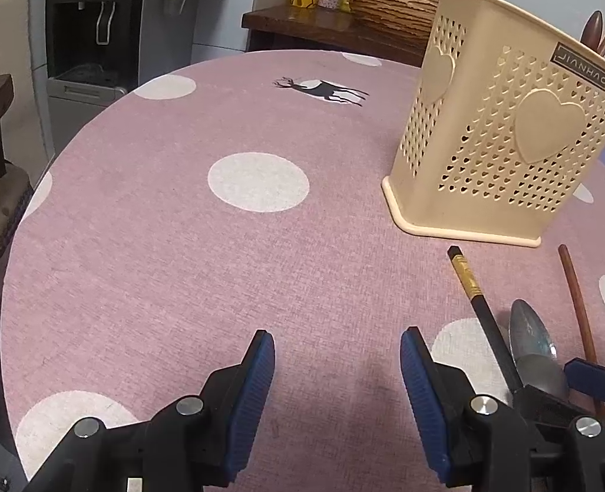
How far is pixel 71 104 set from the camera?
2.434ft

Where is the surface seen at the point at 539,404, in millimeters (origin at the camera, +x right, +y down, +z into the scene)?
(107, 74, 128)

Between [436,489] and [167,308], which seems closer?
[436,489]

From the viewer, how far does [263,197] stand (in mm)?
232

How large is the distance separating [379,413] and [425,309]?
2.69 inches

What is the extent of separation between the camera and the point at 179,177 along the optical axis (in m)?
0.23

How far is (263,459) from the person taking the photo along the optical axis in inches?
4.77

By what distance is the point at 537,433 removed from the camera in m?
0.06

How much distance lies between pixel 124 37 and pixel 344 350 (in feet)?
2.59

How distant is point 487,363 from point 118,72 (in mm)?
869

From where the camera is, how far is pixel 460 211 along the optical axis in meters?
0.22

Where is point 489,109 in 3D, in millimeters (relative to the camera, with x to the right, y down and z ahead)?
(97, -73, 163)

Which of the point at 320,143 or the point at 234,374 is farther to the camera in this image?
the point at 320,143

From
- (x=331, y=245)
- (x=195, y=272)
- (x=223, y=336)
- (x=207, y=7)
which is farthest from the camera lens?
(x=207, y=7)

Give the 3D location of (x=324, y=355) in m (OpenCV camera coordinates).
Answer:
(0.010, 0.050, 0.159)

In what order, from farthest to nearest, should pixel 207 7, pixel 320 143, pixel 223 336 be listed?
pixel 207 7, pixel 320 143, pixel 223 336

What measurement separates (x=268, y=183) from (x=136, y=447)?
20.0 cm

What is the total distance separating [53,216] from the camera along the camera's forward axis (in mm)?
189

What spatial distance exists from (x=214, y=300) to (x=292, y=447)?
7.8cm

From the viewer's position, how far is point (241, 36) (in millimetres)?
825

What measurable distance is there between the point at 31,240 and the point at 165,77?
26.4 centimetres

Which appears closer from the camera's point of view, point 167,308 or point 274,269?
point 167,308

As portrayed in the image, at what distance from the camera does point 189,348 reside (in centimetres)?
15.0
